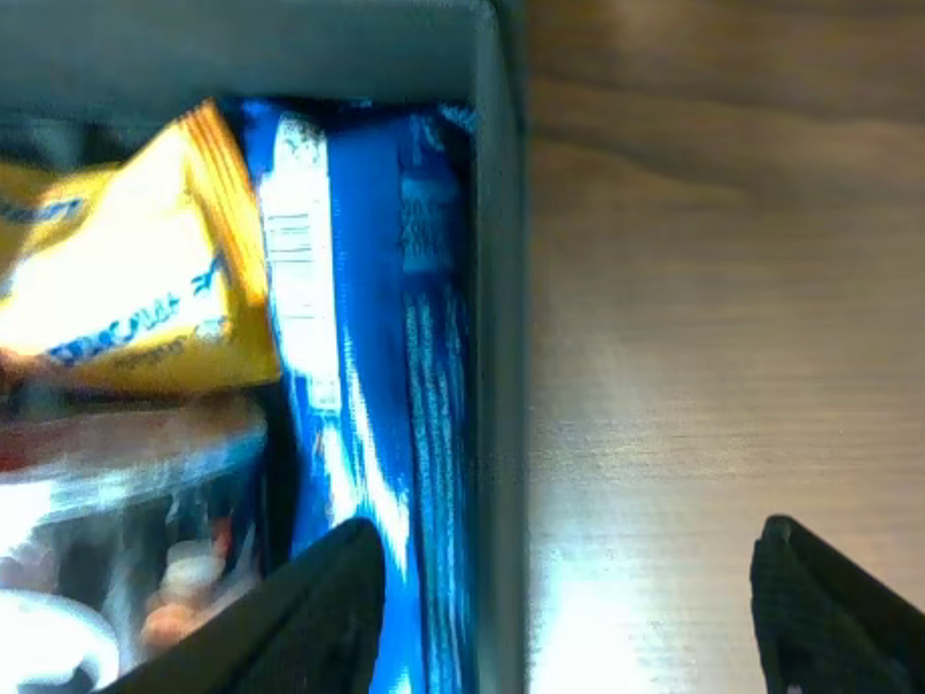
The box @ (75, 51) is located 13.5 cm from the end effector's fingertips.
Along its own axes, the gripper should go toward the yellow snack packet @ (107, 263) by 8.6 cm to the left and 3.1 cm up.
The approach-axis offset between the TCP and the yellow snack packet @ (107, 263) is 4.4 cm.
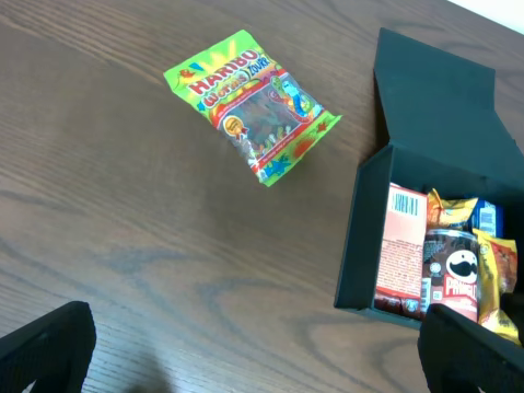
The yellow packet @ (498, 250) is located 39.6 cm from the end effector's fingertips.
The approach-axis offset between the TCP and the box @ (452, 152) is 32.0 cm.
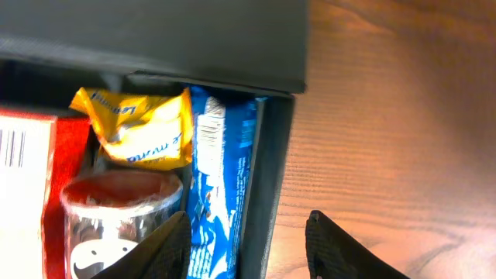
The yellow packet @ (142, 124) is located 9.2 cm from the end effector's fingertips.
